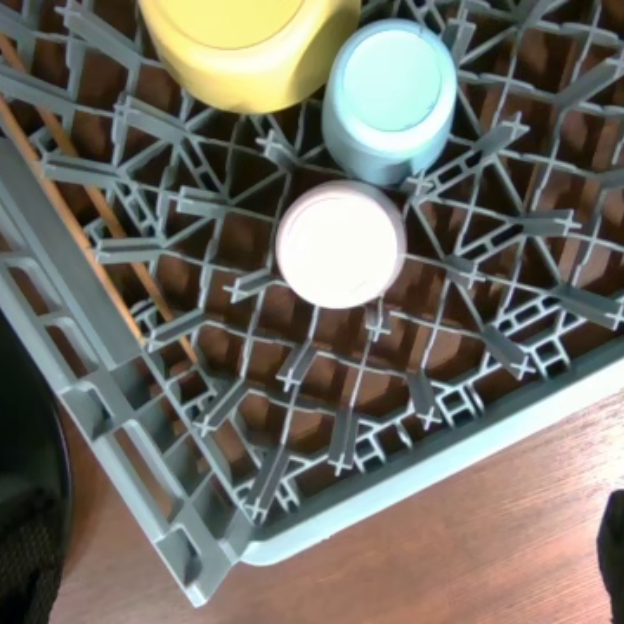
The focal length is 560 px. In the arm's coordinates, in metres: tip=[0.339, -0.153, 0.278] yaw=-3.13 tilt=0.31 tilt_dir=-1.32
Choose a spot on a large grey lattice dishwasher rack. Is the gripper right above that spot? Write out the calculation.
Large grey lattice dishwasher rack: at (614, 240)
Spot straight below the gripper: (363, 313)
Gap right in the picture ≈ 0.158 m
Gap up in the picture ≈ 0.047 m
Picture right, in the arm's axes = (cos(yaw), sin(yaw)) = (cos(-3.13), sin(-3.13)) = (-1.000, -0.012)
Picture up, in the arm's axes = (-sin(yaw), cos(yaw)) = (0.012, -1.000)
Move = gap right × picture right + gap up × picture up = 0.158 × (-1.000, -0.012) + 0.047 × (0.012, -1.000) = (-0.157, -0.049) m
Target = tip + move = (0.339, -0.153) + (-0.157, -0.049) = (0.182, -0.202) m
Length of the move = √((-0.157)² + (-0.049)²) = 0.164 m
Lined up (within 0.02 m)? 0.164 ≥ 0.02, so no
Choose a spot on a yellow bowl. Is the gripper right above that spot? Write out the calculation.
Yellow bowl: at (248, 51)
Spot straight below the gripper: (363, 313)
Gap right in the picture ≈ -0.055 m
Gap up in the picture ≈ 0.136 m
Picture right, in the arm's axes = (cos(yaw), sin(yaw)) = (cos(-3.13), sin(-3.13)) = (-1.000, -0.012)
Picture up, in the arm's axes = (-sin(yaw), cos(yaw)) = (0.012, -1.000)
Move = gap right × picture right + gap up × picture up = -0.055 × (-1.000, -0.012) + 0.136 × (0.012, -1.000) = (0.057, -0.135) m
Target = tip + move = (0.339, -0.153) + (0.057, -0.135) = (0.396, -0.288) m
Length of the move = √(0.057² + (-0.135)²) = 0.147 m
Lined up (within 0.02 m)? 0.147 ≥ 0.02, so no
